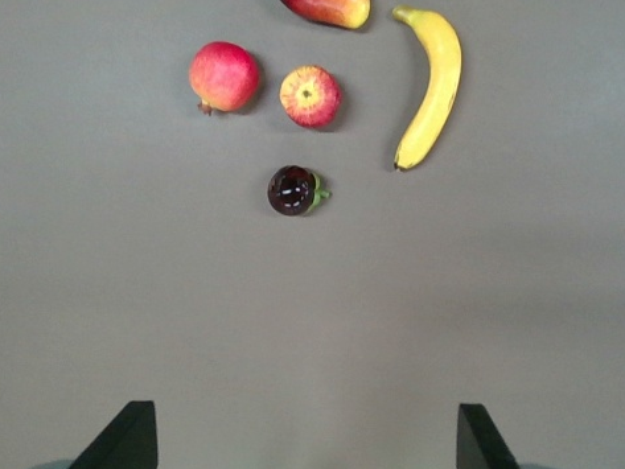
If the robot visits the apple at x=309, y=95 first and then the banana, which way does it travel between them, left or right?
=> Right.
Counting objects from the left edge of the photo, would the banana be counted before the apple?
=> No.
